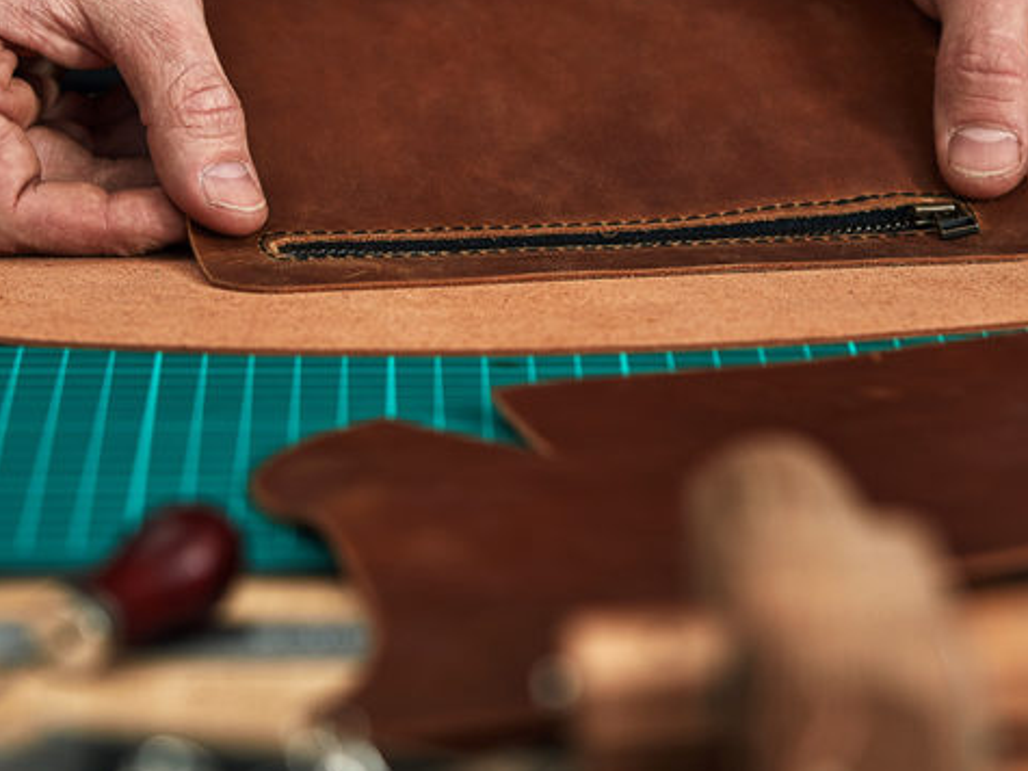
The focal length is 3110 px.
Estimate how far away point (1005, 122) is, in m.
0.727
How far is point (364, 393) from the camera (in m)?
0.642
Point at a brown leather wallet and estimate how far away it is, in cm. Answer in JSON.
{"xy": [578, 107], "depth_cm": 72.9}
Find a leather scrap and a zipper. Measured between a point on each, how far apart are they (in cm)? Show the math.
Leather scrap: pixel (635, 312), depth: about 67.6 cm
Zipper: pixel (648, 232), depth: about 70.7 cm
Offset across the image: about 1.7 cm
Depth offset = 70.7 - 67.6 = 3.1 cm
Total distance = sqrt(offset across the image^2 + depth offset^2) = sqrt(1.7^2 + 3.1^2) = 3.5 cm
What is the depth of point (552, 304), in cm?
68.0
